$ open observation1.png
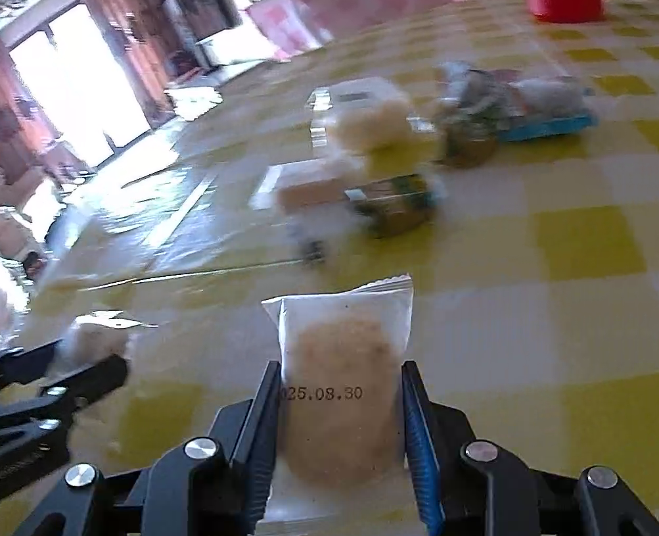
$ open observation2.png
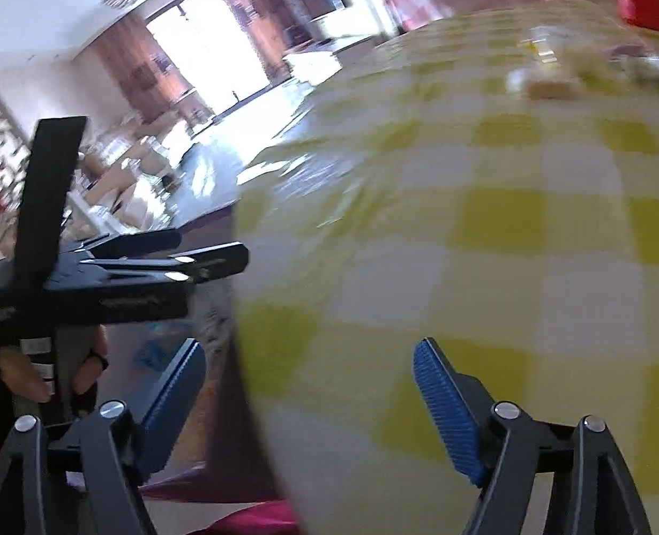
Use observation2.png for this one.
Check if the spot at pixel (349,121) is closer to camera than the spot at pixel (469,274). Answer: Nope.
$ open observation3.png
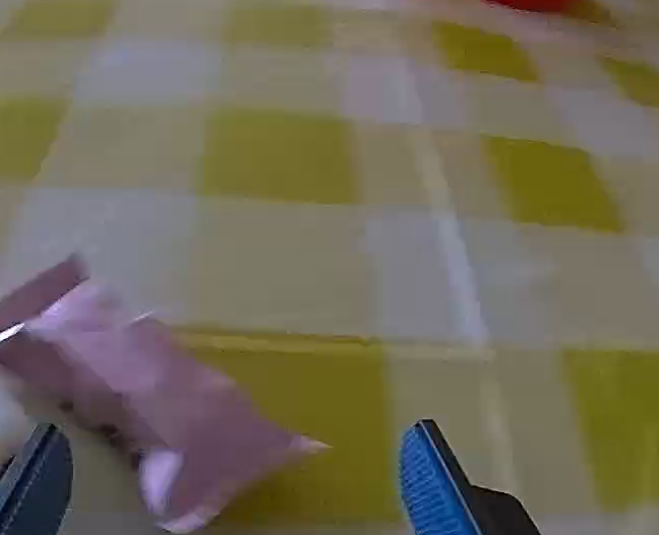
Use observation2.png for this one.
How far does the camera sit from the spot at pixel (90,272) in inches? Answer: 5.4
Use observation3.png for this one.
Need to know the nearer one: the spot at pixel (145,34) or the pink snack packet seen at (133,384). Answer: pink snack packet seen at (133,384)
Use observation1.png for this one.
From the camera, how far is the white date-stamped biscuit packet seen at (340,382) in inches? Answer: 4.4
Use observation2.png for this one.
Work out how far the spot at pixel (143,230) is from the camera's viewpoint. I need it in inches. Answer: 76.7
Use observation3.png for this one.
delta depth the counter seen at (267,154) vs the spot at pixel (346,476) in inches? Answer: 3.1
